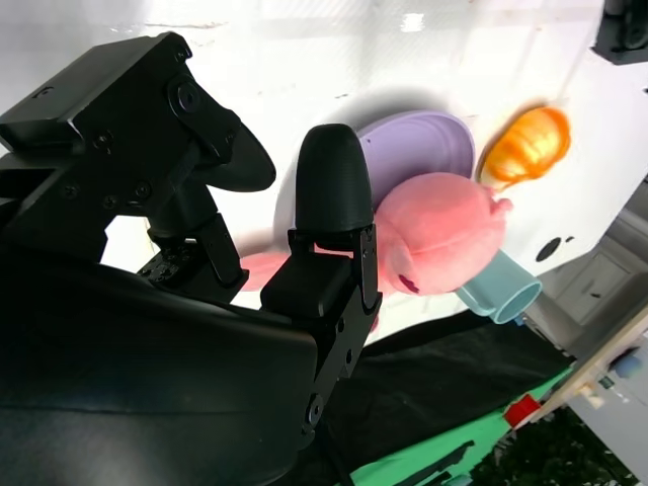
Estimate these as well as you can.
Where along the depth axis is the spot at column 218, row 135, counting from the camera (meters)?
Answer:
0.094 m
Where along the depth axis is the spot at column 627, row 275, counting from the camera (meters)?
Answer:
1.668 m
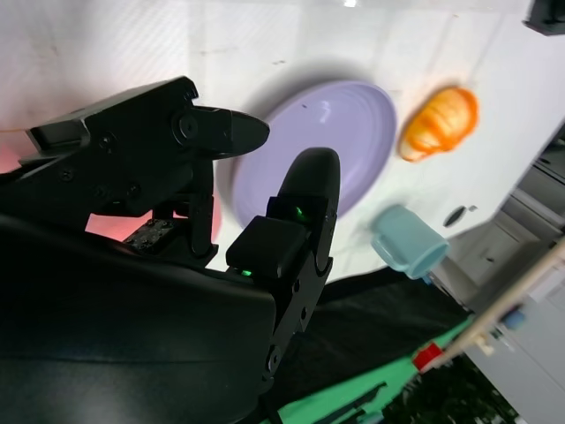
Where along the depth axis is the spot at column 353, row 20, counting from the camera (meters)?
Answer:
0.295 m
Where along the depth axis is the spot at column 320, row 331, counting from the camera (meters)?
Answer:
0.902 m
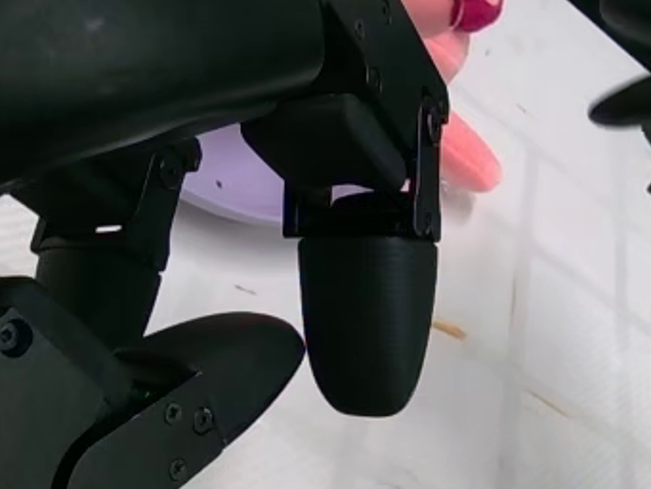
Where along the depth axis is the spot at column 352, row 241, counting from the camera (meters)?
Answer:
0.133 m
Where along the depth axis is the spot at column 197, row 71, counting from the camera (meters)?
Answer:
0.075 m
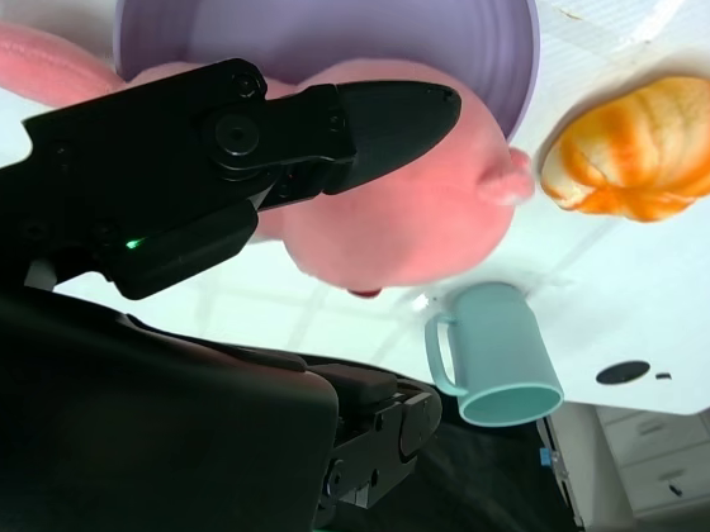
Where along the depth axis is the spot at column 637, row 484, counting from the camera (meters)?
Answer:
1.648 m
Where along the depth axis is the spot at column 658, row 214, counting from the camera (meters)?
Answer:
0.307 m
